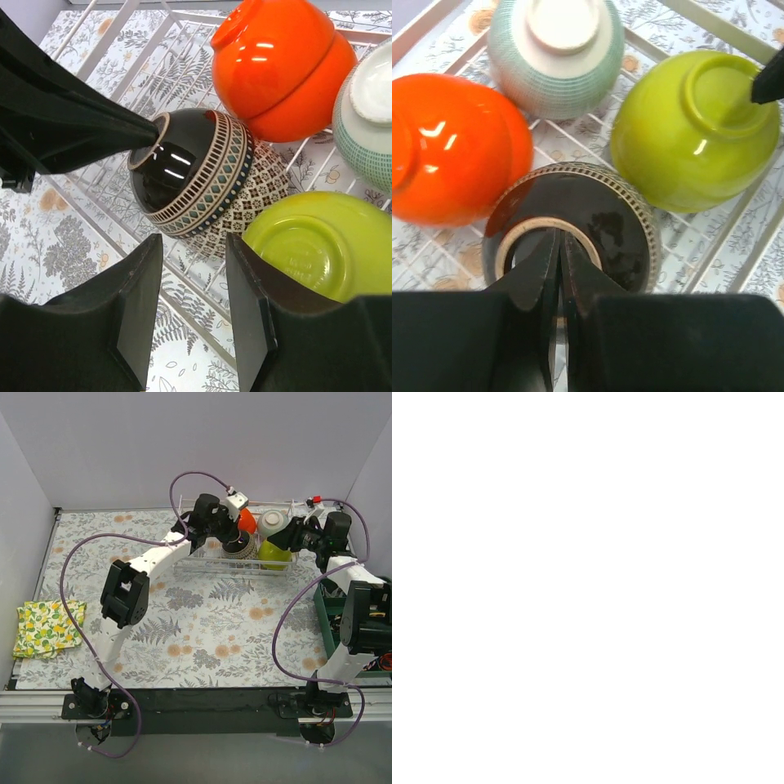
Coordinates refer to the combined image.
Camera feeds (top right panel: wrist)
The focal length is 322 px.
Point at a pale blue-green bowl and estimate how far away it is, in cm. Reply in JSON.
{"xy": [552, 57], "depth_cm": 21.3}
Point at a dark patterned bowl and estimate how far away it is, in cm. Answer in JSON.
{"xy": [614, 220], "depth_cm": 15.9}
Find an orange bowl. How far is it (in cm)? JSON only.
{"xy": [430, 150], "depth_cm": 18.3}
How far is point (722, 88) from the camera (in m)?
0.18
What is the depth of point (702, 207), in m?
0.23
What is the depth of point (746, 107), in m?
0.18
